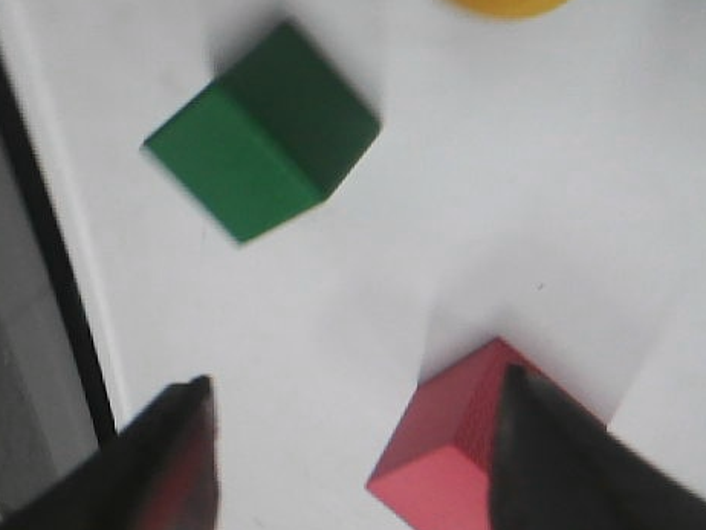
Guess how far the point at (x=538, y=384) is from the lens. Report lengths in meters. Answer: Around 0.115 m.
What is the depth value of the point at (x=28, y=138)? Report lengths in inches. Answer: Around 14.1 in.
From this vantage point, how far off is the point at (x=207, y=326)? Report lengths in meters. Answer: Around 0.386 m.
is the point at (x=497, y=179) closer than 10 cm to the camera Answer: No.
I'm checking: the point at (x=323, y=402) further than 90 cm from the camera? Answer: No.
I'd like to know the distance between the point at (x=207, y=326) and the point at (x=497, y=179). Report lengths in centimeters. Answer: Around 19.4 cm.
